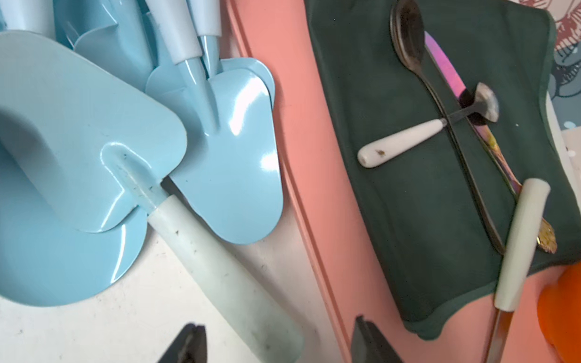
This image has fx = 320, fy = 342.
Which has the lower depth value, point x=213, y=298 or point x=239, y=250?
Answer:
Point x=213, y=298.
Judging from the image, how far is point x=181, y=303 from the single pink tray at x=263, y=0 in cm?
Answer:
18.8 cm.
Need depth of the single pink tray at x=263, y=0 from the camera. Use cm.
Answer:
21.3 cm.
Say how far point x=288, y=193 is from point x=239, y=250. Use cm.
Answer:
4.6 cm.
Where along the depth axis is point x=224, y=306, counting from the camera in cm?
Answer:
15.9 cm.
